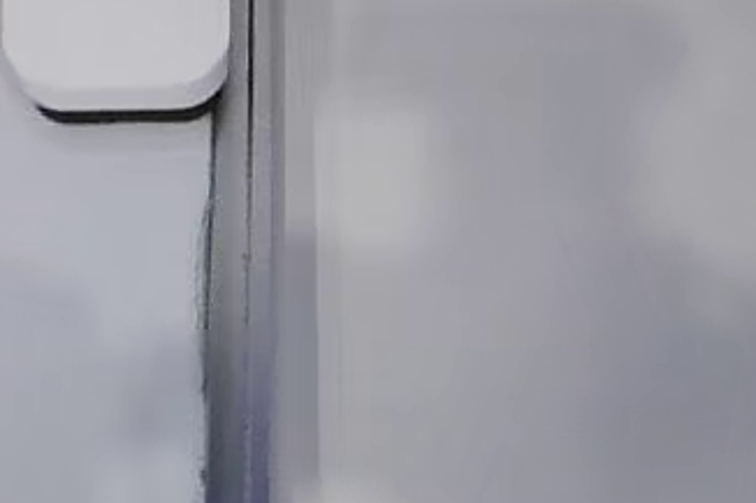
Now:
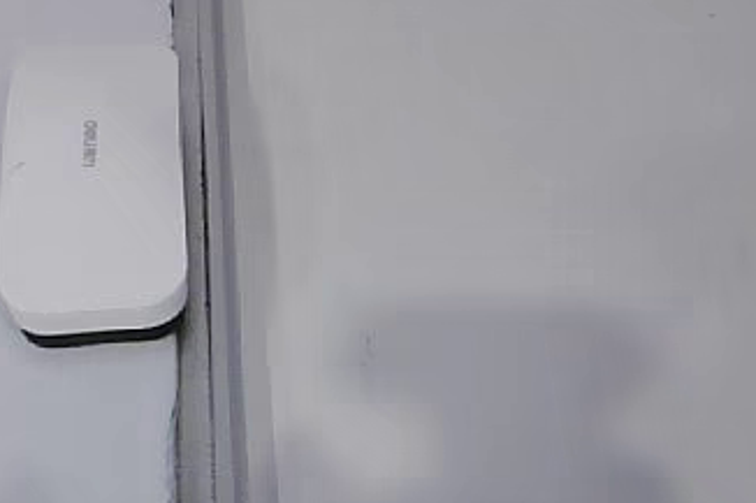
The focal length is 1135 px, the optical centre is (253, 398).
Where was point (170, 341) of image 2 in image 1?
[204, 124]
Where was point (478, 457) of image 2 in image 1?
[548, 284]
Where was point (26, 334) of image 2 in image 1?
[40, 108]
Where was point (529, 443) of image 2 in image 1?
[608, 271]
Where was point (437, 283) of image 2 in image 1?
[519, 65]
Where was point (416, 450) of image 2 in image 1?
[477, 271]
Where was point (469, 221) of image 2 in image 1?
out of view
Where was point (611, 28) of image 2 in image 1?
out of view
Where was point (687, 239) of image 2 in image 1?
out of view
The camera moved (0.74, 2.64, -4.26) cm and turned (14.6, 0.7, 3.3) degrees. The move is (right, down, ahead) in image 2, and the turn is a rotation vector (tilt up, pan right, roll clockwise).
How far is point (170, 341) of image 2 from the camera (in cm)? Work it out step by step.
Match in image 1: (204, 124)
Lens distortion: small
With the camera's turn undone = (204, 124) rotated by (-14.6, -0.7, -3.3) degrees = (185, 422)
Shift in y = 422 - 341 = 81 px
Pixels from centre = 422 - 398 = 24 px
Depth = (focal length · move down - pixels from centre · move ahead) / shift = (1135 · 2.64 - 24 · (-4.26)) / 81 = (2996.4 - (-102.24)) / 81 = 3098.64 / 81 = 38.3 cm
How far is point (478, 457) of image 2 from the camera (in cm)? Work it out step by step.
Match in image 1: (548, 284)
Lens distortion: small
With the camera's turn undone = (548, 284) rotated by (-14.6, -0.7, -3.3) degrees = (536, 558)
Shift in y = 558 - 457 = 101 px
Pixels from centre = 558 - 398 = 160 px
Depth = (focal length · move down - pixels from centre · move ahead) / shift = (1135 · 2.64 - 160 · (-4.26)) / 101 = (2996.4 - (-681.6)) / 101 = 3678 / 101 = 36.4 cm
